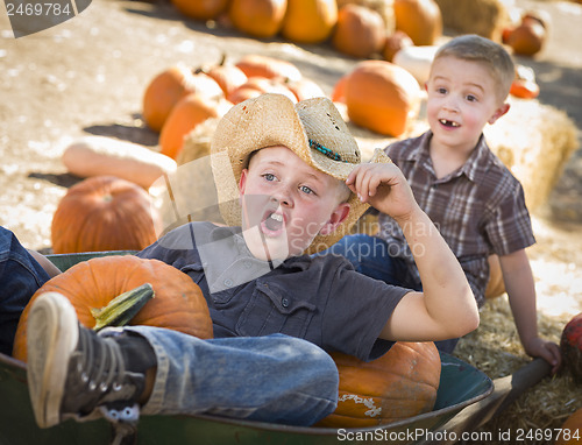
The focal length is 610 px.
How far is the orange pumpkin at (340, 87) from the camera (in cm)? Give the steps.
Endpoints: (345, 75), (342, 103)
Real size ≈ 27.1 cm
Size in the image = √((345 − 342)² + (103 − 75)²) = 28 px
Distance from the camera = focal length × real size / size in the image = 610 × 27.1 / 28 = 590.4 cm
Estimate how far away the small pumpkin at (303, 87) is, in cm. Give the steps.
Endpoints: (286, 84), (325, 96)
Real size ≈ 31.1 cm
Size in the image = √((325 − 286)² + (96 − 84)²) = 41 px
Distance from the camera = focal length × real size / size in the image = 610 × 31.1 / 41 = 462.7 cm
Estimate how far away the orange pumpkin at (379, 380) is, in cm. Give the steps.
Endpoints: (318, 423), (435, 403)
Real size ≈ 36.9 cm
Size in the image = √((435 − 318)² + (423 − 403)²) = 119 px
Distance from the camera = focal length × real size / size in the image = 610 × 36.9 / 119 = 189.2 cm
